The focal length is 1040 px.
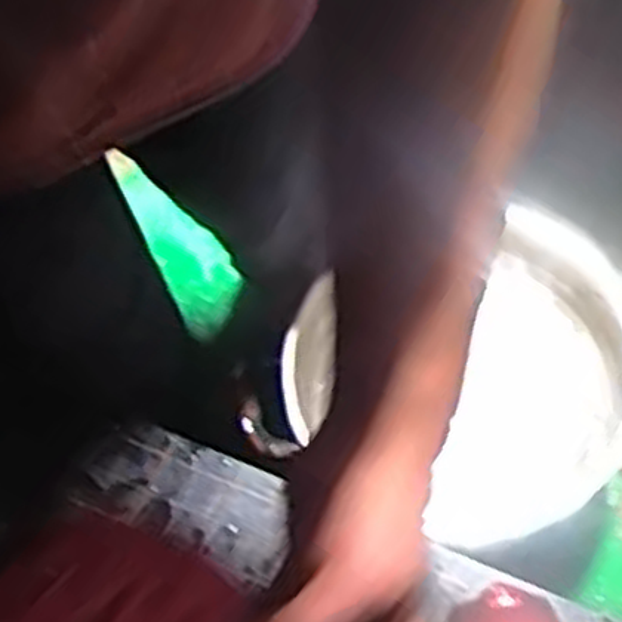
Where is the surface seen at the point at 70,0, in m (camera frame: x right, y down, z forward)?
(-0.118, -0.153, 0.553)

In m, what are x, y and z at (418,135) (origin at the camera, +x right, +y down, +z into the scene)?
(0.037, -0.060, 0.366)

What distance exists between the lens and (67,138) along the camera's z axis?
62.9cm

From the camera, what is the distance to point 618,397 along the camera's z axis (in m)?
0.939

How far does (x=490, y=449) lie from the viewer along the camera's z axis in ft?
2.899

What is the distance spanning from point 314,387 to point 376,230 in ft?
2.026

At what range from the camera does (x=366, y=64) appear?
36.9cm

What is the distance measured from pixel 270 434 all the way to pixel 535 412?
9.53 inches

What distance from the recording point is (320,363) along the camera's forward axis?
3.261 feet

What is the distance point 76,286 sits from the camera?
72.6 cm

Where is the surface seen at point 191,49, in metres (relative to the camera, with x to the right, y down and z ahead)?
(-0.063, -0.141, 0.594)

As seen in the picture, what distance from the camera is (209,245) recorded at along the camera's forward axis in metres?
1.269

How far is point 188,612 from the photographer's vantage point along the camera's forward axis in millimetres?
357

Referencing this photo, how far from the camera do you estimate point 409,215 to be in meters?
0.368
